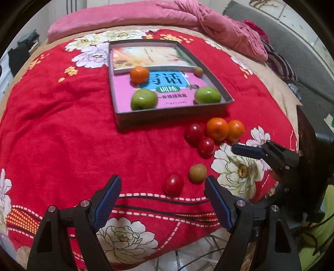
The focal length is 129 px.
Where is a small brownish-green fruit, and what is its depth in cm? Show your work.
Location: (197, 173)
Opposite edges: (196, 183), (199, 163)
Size in the image = √((199 − 196)² + (183 − 163)²) = 20 px
True size ≈ 2.9 cm
Distance = focal length × true size / size in the image = 129 × 2.9 / 20 = 18.7 cm
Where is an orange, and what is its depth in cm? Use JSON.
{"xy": [139, 74], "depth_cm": 21.5}
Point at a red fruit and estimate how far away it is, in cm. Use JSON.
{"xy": [173, 184], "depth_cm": 15.4}
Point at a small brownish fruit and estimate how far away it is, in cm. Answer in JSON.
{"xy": [198, 71], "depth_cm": 28.0}
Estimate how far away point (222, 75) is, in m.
0.319
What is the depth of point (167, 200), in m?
0.159
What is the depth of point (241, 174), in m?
0.198
